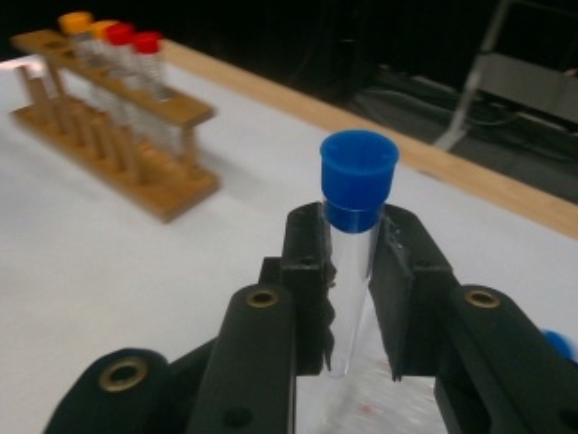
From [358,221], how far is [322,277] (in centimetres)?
1.3

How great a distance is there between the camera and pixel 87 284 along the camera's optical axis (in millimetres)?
291

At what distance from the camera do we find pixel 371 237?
0.080m

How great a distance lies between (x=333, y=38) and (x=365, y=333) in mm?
1528

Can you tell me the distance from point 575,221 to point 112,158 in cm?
47.7

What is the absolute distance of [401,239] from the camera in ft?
0.269

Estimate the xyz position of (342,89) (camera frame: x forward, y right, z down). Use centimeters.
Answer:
(177.6, 24.4, -58.0)

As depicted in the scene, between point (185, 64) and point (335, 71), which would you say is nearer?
point (185, 64)

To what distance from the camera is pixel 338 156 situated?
69mm

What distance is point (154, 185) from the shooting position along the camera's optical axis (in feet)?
1.167

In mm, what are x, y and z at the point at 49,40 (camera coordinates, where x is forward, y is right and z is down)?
(397, -235, -174)

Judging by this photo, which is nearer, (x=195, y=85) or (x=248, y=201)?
(x=248, y=201)

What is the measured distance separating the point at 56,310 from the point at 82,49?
0.228 metres

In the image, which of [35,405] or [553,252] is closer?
[35,405]

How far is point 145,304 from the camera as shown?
28.2cm

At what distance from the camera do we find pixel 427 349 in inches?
3.11

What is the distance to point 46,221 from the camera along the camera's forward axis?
1.099 ft

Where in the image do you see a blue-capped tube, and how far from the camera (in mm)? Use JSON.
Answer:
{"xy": [356, 245], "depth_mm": 79}
